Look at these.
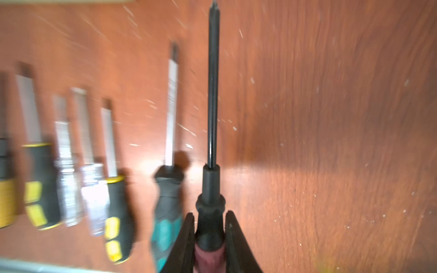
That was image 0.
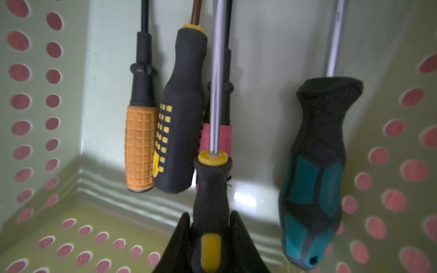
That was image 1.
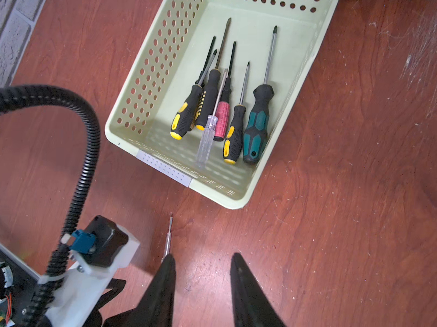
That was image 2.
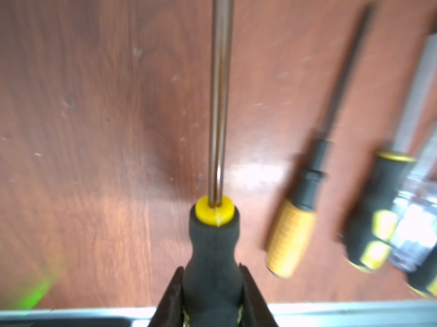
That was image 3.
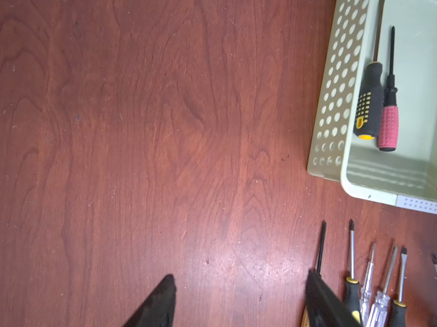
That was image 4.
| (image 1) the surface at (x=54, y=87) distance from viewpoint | 0.096 m |
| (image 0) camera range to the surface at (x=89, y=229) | 0.175 m |
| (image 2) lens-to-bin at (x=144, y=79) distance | 0.265 m |
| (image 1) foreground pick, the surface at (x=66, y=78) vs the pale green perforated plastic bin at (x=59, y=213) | the surface at (x=66, y=78) |
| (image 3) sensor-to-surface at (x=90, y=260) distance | 0.140 m |
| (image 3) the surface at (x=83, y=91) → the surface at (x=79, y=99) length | 0.005 m |
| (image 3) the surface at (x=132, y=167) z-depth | 0.116 m |
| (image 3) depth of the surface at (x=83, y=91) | 0.097 m |
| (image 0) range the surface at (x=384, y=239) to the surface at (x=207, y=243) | 0.193 m |
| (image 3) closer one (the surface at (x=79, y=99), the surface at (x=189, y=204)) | the surface at (x=79, y=99) |
